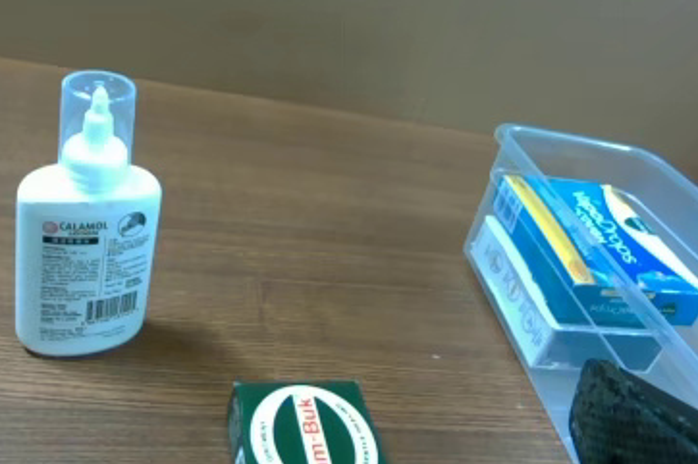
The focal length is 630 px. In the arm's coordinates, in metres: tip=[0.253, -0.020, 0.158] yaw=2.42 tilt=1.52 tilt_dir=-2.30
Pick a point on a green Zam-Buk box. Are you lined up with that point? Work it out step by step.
Green Zam-Buk box: at (305, 445)
Spot straight below the gripper: below the image
Gap right in the image: about 0.047 m
Gap up in the image: about 0.105 m
Image right, in the arm's axes = (cos(yaw), sin(yaw)) = (cos(2.42), sin(2.42)) = (-0.751, 0.661)
Image up, in the arm's axes = (-sin(yaw), cos(yaw)) = (-0.661, -0.751)
Move = gap right * image right + gap up * image up = 0.047 * (-0.751, 0.661) + 0.105 * (-0.661, -0.751) = (-0.105, -0.048) m
New position = tip + move = (0.253, -0.020) + (-0.105, -0.048) = (0.148, -0.068) m
Distance to move = sqrt((-0.105)^2 + (-0.048)^2) = 0.115 m
Lined up (within 0.02 m)? 0.115 >= 0.02, so no
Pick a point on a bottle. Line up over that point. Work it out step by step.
Bottle: at (87, 197)
Spot straight below the gripper: below the image
Gap right in the image: about -0.062 m
Gap up in the image: about 0.156 m
Image right, in the arm's axes = (cos(yaw), sin(yaw)) = (cos(2.42), sin(2.42)) = (-0.751, 0.661)
Image up, in the arm's axes = (-sin(yaw), cos(yaw)) = (-0.661, -0.751)
Move = gap right * image right + gap up * image up = -0.062 * (-0.751, 0.661) + 0.156 * (-0.661, -0.751) = (-0.057, -0.158) m
New position = tip + move = (0.253, -0.020) + (-0.057, -0.158) = (0.196, -0.178) m
Distance to move = sqrt((-0.057)^2 + (-0.158)^2) = 0.168 m
Lined up before moving (within 0.02 m)? 0.168 >= 0.02, so no
